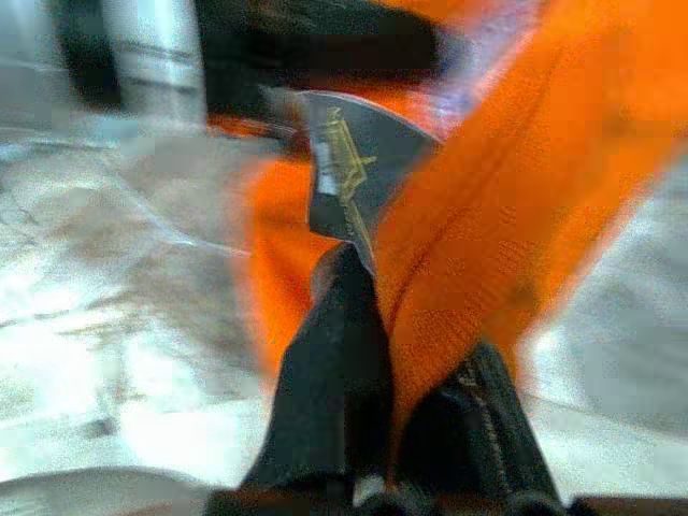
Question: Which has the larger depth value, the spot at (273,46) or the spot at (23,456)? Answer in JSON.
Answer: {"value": "spot at (23,456)"}

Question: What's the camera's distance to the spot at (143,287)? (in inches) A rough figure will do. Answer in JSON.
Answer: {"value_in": 42}

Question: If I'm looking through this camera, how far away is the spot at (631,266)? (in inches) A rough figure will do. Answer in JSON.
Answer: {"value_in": 34}

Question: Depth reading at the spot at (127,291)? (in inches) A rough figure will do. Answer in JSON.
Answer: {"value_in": 42}

